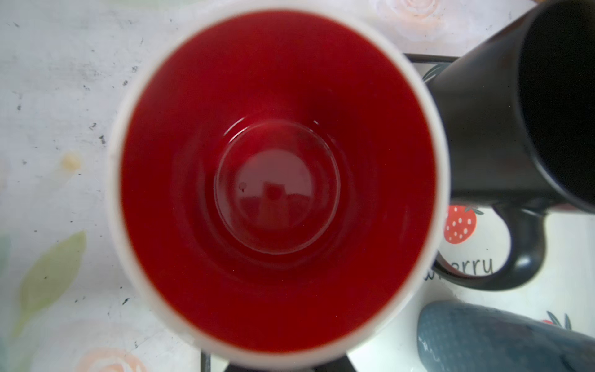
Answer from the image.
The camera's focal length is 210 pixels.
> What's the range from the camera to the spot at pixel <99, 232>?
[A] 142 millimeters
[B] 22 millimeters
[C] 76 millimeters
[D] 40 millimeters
[A] 142 millimeters
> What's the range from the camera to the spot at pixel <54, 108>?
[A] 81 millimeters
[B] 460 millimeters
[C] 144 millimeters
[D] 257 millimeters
[C] 144 millimeters
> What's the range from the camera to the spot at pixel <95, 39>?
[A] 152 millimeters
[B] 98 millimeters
[A] 152 millimeters
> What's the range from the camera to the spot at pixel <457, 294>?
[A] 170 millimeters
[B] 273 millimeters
[A] 170 millimeters
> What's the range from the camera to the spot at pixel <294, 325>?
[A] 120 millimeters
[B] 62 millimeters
[B] 62 millimeters
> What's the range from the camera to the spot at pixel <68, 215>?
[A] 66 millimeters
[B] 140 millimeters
[B] 140 millimeters
